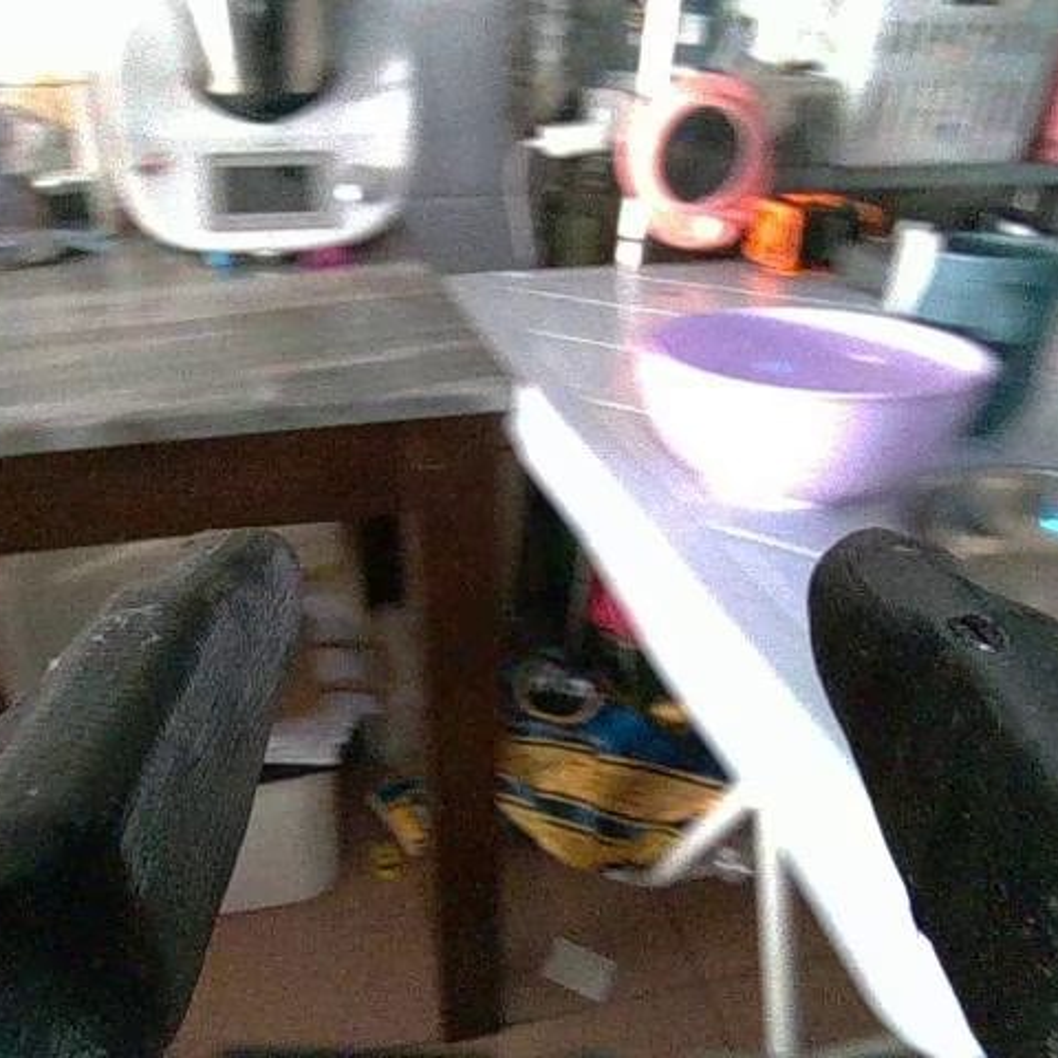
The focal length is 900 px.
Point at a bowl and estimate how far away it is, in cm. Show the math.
Position in the image: (790, 406)
Endpoints: (646, 408), (975, 408)
Span in pixels = 975 - 646 = 329 px
True span ≈ 13.0 cm
Distance = focal length * true span / span in pixels = 900 * 13.0 / 329 = 35.6 cm
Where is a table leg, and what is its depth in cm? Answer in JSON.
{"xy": [452, 452], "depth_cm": 57.8}
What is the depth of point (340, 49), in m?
0.885
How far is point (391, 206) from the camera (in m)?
0.852
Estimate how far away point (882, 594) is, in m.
0.086
